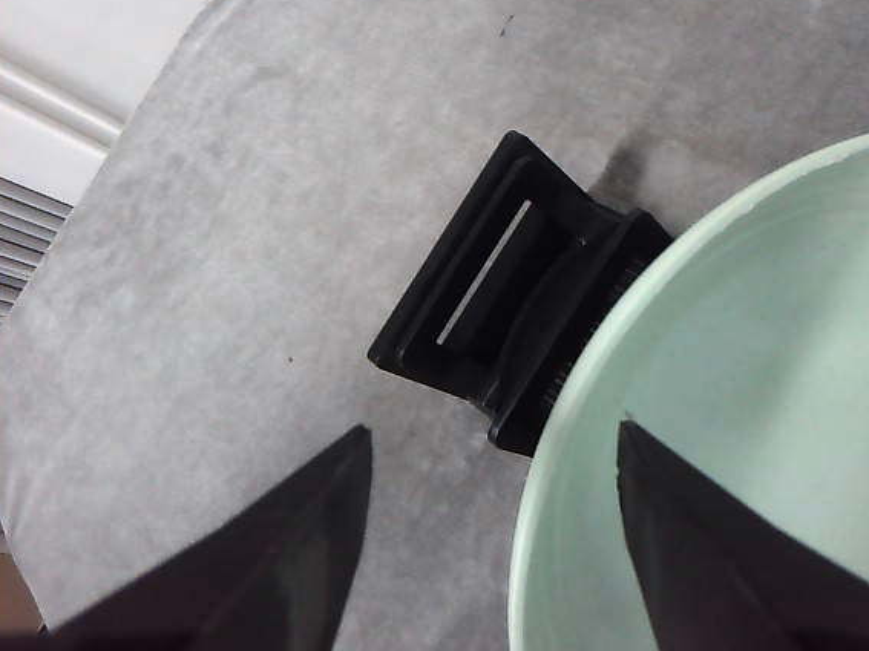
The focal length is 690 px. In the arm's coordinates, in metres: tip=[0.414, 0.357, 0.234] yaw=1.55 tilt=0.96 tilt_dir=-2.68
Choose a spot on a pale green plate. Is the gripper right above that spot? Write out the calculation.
Pale green plate: pixel (790, 345)
Going straight down, the gripper lands at: (553, 466)
Gap right in the picture ≈ 0.038 m
Gap up in the picture ≈ 0.040 m
Picture right, in the arm's axes = (cos(yaw), sin(yaw)) = (cos(1.55), sin(1.55)) = (0.021, 1.000)
Picture up, in the arm's axes = (-sin(yaw), cos(yaw)) = (-1.000, 0.021)
Move = gap right × picture right + gap up × picture up = 0.038 × (0.021, 1.000) + 0.040 × (-1.000, 0.021) = (-0.039, 0.039) m
New position = tip + move = (0.414, 0.357) + (-0.039, 0.039) = (0.375, 0.396) m
Length of the move = √((-0.039)² + 0.039²) = 0.055 m
Lined up (within 0.02 m)? 0.055 ≥ 0.02, so no
